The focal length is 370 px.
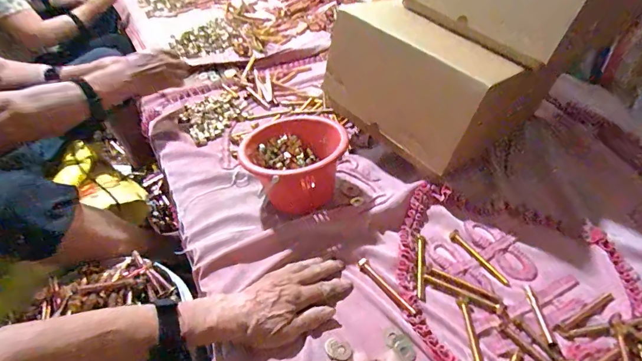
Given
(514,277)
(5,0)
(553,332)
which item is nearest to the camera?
(553,332)

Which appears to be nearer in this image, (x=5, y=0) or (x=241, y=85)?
(x=241, y=85)

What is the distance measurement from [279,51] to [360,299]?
77.7 cm

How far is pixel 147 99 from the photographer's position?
3.028 feet

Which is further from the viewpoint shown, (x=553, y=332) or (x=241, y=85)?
(x=241, y=85)

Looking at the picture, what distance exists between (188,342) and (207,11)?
1328 millimetres

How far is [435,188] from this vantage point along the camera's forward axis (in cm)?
61.3

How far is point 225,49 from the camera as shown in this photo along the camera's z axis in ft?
3.458

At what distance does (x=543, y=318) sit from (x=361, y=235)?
0.265 m

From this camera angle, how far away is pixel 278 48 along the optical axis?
104.7 centimetres

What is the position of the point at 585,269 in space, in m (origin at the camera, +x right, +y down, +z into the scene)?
(0.382, 0.128, 0.530)

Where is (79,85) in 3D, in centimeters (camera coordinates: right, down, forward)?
(-41.5, -16.4, 63.3)

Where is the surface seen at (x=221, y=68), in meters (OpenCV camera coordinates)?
(-0.271, -0.305, 1.002)

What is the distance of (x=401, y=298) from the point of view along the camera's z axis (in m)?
0.501

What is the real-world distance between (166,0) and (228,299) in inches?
55.34

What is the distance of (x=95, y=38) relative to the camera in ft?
4.114

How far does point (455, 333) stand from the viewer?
46.4cm

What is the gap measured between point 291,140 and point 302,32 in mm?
732

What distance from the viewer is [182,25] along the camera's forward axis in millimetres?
1438

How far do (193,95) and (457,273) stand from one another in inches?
28.78

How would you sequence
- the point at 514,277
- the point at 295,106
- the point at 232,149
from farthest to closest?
the point at 295,106, the point at 232,149, the point at 514,277

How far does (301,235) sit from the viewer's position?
22.39 inches

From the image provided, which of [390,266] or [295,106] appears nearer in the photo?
[390,266]
